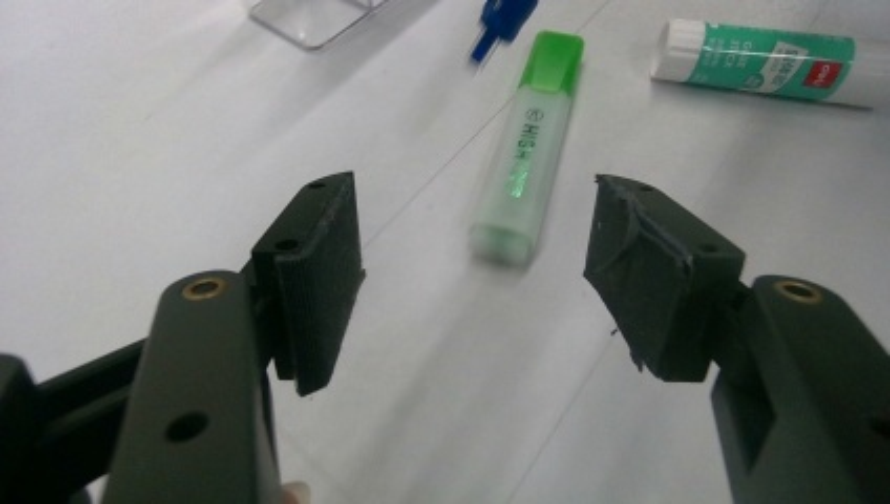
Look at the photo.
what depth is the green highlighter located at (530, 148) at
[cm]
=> Maybe 17.7 centimeters.
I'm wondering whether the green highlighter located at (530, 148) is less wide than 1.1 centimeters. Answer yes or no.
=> No.
